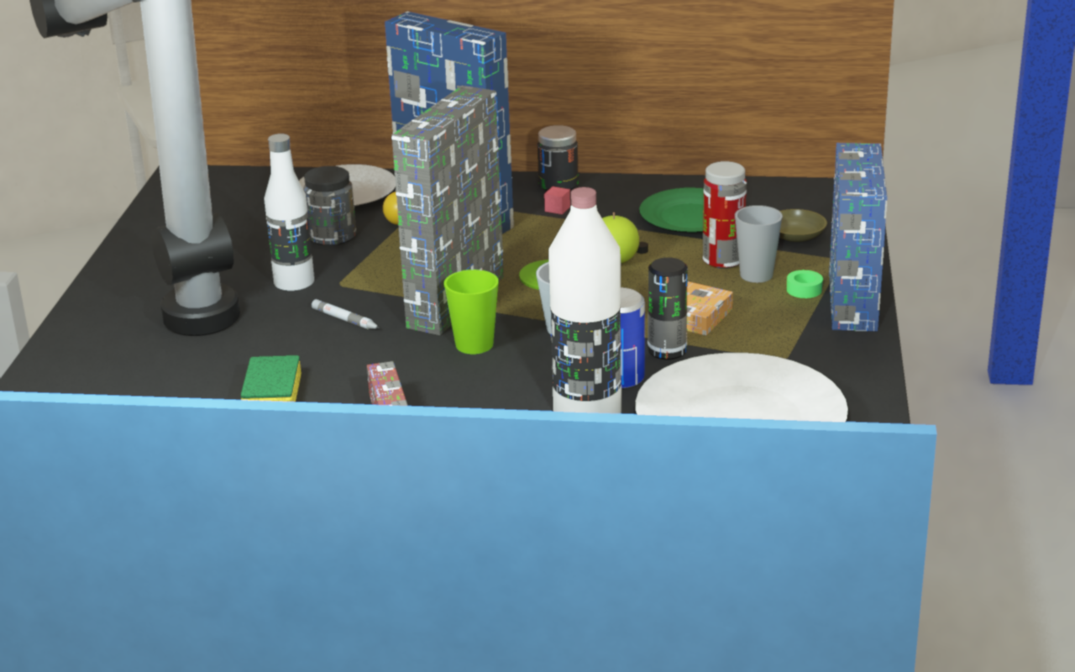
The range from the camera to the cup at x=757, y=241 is 2.58 m.
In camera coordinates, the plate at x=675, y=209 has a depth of 2.84 m.
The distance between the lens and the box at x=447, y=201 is 2.45 m.
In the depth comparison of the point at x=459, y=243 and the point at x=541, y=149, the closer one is the point at x=459, y=243.
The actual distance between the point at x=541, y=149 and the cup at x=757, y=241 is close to 0.47 m.
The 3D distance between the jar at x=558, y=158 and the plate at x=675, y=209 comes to 0.21 m.
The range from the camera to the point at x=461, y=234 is 2.51 m.
